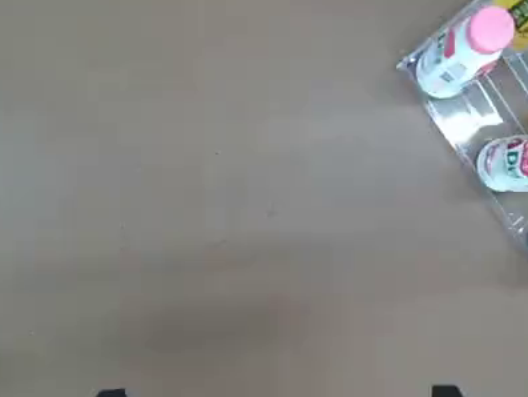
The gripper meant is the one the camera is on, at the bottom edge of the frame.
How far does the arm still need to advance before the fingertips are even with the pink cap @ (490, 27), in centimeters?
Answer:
31.9 centimeters
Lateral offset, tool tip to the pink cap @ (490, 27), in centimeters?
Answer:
right by 16.3 centimeters
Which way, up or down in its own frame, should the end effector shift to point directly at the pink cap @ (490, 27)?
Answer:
up
